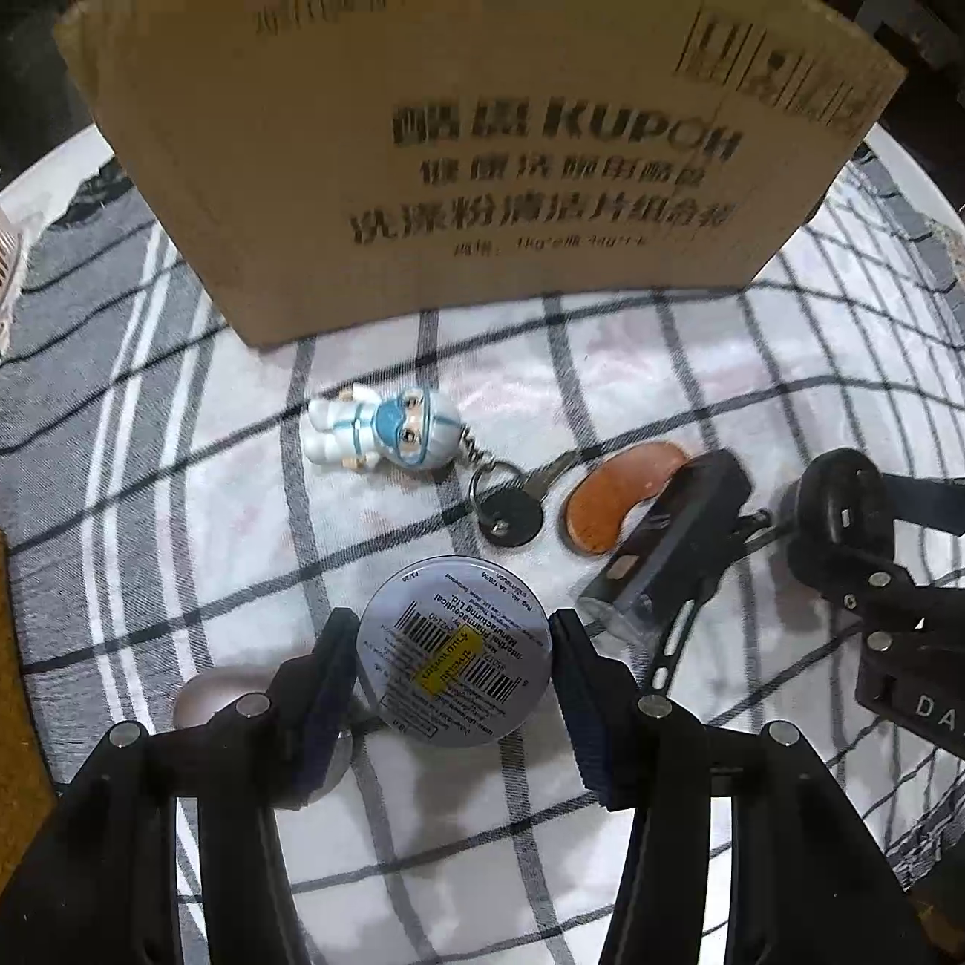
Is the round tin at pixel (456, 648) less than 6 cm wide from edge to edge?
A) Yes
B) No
A
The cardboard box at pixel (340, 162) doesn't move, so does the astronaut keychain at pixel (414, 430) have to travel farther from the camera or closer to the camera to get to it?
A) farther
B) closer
B
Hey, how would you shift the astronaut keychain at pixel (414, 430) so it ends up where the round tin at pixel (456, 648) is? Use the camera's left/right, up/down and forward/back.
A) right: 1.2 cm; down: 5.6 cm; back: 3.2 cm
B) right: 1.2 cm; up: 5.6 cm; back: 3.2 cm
A
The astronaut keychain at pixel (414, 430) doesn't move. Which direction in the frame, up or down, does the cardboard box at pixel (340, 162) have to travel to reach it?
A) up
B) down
B
